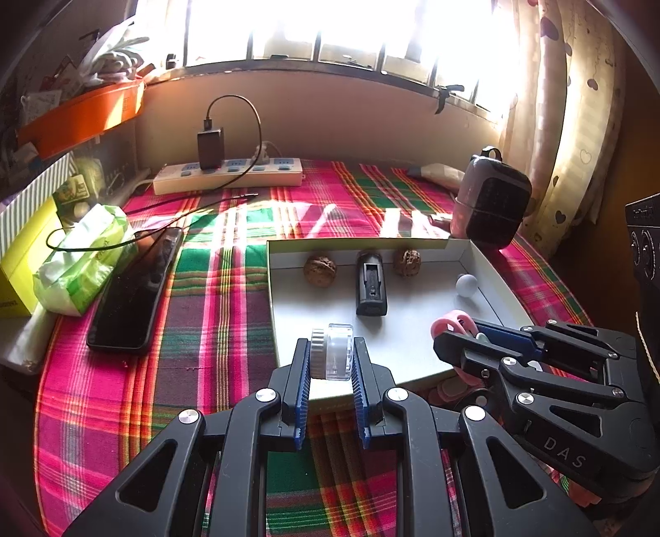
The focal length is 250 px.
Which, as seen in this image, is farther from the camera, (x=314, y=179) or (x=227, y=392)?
(x=314, y=179)

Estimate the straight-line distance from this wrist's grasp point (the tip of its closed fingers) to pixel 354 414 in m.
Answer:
0.066

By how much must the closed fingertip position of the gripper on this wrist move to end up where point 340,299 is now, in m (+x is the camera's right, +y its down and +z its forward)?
(0.009, -0.018, 0.098)

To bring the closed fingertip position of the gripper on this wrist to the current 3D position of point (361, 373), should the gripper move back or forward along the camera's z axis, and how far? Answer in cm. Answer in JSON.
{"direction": "back", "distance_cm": 4.0}

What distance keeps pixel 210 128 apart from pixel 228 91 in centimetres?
14.7

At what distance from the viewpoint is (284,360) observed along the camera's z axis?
17.9 cm

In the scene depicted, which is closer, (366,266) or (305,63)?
(366,266)

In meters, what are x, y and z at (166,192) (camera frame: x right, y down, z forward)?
(-0.268, -0.144, 0.338)

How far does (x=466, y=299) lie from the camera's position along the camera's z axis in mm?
254

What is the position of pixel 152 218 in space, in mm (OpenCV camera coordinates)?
(-248, -88, 286)

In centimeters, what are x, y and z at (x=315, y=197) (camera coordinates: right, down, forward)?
(-2.2, -12.4, 36.7)

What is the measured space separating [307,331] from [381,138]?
0.501 metres

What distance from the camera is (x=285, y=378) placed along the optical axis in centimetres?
8.9

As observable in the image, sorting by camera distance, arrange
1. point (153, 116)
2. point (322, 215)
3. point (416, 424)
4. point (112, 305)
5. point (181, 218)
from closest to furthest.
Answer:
1. point (416, 424)
2. point (112, 305)
3. point (181, 218)
4. point (322, 215)
5. point (153, 116)

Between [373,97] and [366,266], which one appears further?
[373,97]

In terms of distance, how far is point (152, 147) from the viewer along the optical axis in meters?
0.398

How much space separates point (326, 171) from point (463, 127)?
1.337ft

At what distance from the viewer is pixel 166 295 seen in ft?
0.669

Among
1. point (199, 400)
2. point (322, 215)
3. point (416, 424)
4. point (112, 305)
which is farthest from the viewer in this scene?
point (322, 215)

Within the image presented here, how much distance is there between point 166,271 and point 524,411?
27.8 centimetres

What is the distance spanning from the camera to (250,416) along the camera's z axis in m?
0.067

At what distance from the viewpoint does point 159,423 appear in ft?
0.417

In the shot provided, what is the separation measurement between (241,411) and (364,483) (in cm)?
11.5

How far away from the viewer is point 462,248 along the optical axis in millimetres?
286

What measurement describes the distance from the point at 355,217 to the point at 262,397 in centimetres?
29.1

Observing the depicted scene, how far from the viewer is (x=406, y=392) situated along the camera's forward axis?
79mm

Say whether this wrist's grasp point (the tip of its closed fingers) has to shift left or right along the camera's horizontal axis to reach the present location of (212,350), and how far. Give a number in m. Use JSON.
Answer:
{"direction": "left", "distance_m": 0.090}
